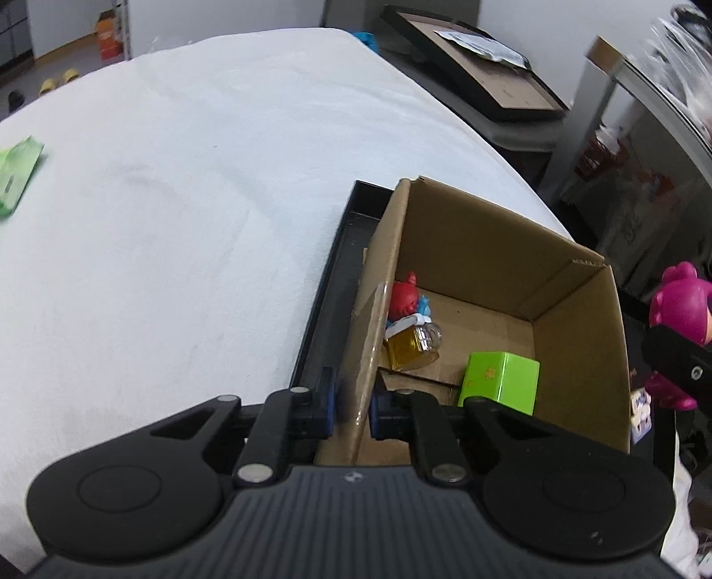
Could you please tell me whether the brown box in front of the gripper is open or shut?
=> The brown box is open at the top.
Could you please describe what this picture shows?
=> A black gripper is over an open cardboard box holding a bright green block, a small container of amber-coloured contents and a red and blue item, beside a large white surface, with a bright pink toy-like object at the right edge.
What's the distance to the spot at pixel (82, 384) from the camera position? (Unit: inches) Don't use digits.
=> Six inches
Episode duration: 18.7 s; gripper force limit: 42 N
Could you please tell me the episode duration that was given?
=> 18.7 s
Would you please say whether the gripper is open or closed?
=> The gripper is open, with a gap between its two fingers.
